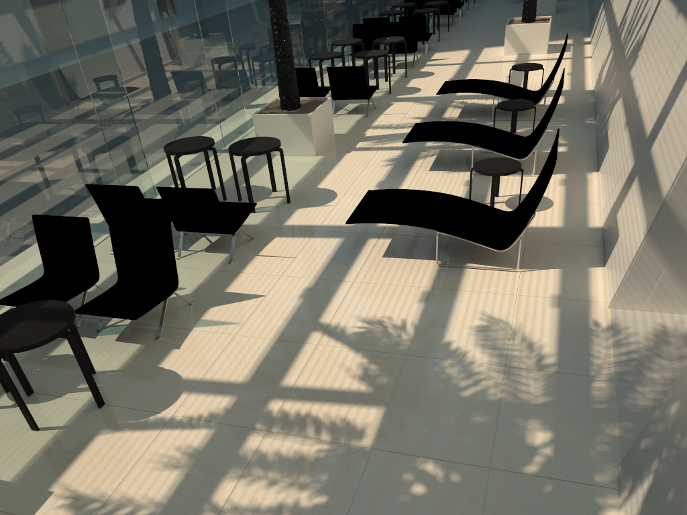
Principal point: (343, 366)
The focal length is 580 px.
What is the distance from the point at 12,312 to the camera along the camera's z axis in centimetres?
460

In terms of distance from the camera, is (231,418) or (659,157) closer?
(231,418)

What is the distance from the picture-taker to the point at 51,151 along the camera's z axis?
21.4ft

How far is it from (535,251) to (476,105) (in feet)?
19.3

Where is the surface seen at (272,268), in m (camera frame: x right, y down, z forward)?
(-0.79, -1.08, 6.47)

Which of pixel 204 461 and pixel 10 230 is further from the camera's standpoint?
pixel 10 230

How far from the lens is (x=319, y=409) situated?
4.55 m

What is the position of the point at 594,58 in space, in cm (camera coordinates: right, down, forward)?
(542, -667, 1265)

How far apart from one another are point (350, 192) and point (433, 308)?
3.17 metres

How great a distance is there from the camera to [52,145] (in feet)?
21.4

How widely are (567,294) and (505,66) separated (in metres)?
9.96

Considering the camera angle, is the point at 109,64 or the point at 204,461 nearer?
the point at 204,461

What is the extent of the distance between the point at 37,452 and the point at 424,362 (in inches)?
122

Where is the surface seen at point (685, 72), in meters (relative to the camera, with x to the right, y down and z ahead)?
(2.98, -2.55, 5.09)

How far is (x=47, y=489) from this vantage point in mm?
4121

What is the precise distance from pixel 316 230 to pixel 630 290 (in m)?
3.65

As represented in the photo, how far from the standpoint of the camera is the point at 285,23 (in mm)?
8738

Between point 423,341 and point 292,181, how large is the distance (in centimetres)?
448

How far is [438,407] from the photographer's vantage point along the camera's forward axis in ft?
14.6

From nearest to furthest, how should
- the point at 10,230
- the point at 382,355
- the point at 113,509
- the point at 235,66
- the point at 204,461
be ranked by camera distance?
the point at 113,509 → the point at 204,461 → the point at 382,355 → the point at 10,230 → the point at 235,66

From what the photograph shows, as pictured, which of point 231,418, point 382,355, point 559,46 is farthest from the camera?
point 559,46

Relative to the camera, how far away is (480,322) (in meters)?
5.29

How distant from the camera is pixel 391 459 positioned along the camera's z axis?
407 centimetres
